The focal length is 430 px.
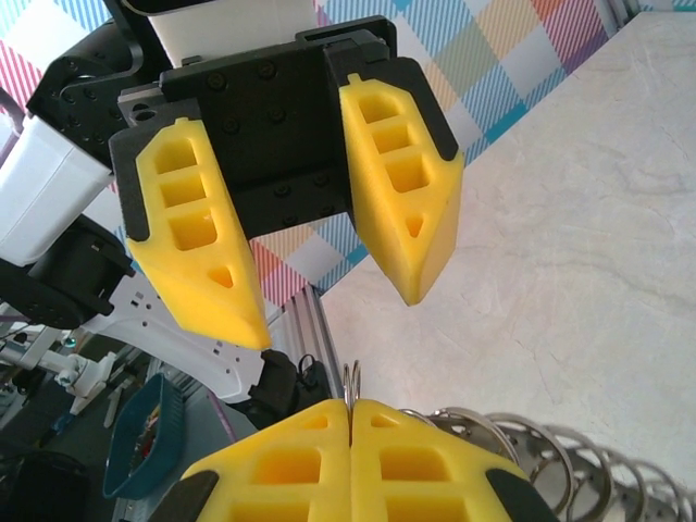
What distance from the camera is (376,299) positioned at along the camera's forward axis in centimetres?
69.0

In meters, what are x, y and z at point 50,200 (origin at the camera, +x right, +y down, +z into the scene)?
(-0.204, -0.043, 0.296)

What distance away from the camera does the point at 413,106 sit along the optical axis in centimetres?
12.4

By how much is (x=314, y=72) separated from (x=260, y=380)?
0.448 m

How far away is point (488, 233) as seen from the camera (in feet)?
1.990

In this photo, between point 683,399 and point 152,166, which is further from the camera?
point 683,399

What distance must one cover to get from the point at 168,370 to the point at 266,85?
100.4 cm

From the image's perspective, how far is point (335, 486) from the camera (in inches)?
2.38

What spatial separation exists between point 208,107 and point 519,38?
742 mm

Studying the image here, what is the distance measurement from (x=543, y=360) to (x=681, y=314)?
0.127 metres

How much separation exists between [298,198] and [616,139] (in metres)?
0.550

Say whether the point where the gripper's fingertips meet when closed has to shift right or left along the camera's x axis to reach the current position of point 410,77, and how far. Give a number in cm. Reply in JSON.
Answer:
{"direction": "right", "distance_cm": 1.9}

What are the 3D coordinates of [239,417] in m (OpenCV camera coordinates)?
(-0.183, 0.274, 0.754)

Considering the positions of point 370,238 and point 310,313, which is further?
point 310,313

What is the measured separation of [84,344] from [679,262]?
1.490m

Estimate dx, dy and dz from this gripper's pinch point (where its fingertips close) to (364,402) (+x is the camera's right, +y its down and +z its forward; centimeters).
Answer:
(0.3, -0.6, -0.4)

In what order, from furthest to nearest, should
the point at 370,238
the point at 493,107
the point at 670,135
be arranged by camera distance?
the point at 493,107 → the point at 670,135 → the point at 370,238

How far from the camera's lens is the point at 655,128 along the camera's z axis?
0.518 meters

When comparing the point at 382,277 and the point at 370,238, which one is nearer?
the point at 370,238

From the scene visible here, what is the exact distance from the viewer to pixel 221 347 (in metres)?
0.502

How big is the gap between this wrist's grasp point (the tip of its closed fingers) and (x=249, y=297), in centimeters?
3.6

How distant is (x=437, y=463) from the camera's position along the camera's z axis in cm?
7.0

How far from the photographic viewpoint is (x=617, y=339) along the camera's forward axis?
40.6 centimetres

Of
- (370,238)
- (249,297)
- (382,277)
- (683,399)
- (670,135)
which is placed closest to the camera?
(249,297)

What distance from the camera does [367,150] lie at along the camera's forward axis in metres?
0.117

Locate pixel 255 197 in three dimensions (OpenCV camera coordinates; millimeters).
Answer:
(-33, -25, 162)

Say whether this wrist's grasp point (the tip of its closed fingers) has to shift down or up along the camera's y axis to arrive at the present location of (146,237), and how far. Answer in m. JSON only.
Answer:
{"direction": "up", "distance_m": 0.041}
